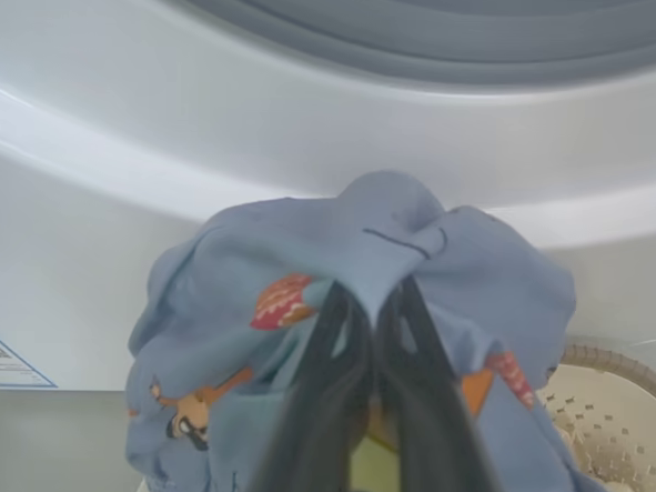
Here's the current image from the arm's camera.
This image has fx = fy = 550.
distance camera the surface at (634, 298)
(Unit: cm) Number only.
28

does the surface at (295, 163) exceed 9.5 cm in distance from the camera
True or false?
true

Looking at this photo, what's the depth of the surface at (615, 100)? (Unit: cm) Number only.
19

closer to camera: the surface at (130, 302) or the surface at (199, 103)?
surface at (199, 103)

If I'm looking through this camera, how far away is the surface at (637, 264)? (Unit: cm) Number only.
25

